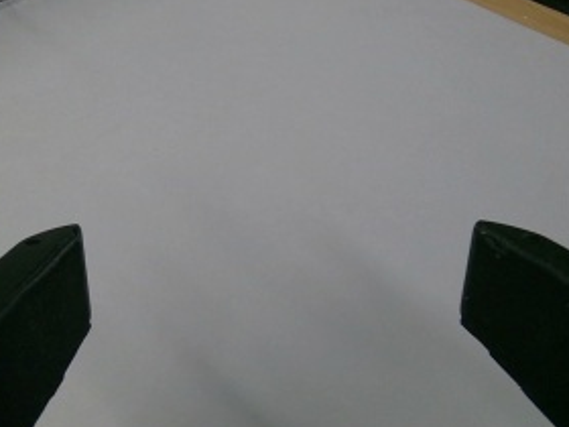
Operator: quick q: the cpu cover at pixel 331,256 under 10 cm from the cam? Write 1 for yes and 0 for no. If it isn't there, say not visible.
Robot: not visible
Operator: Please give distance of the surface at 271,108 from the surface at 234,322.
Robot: 12.6 cm
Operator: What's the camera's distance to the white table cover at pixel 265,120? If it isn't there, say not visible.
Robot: 24.5 cm
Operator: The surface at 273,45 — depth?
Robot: 28.3 cm
